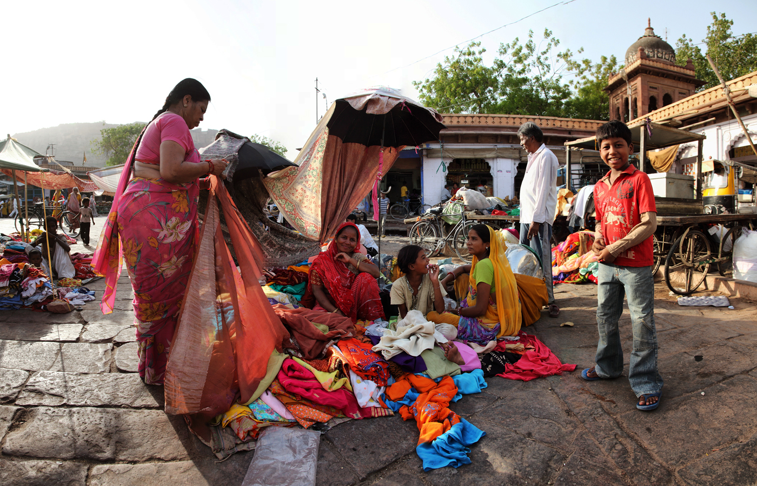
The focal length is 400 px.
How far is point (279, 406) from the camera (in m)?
2.27
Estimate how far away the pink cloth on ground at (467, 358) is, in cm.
285.0
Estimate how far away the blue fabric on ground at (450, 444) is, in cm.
194.3
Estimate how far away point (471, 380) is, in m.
2.59
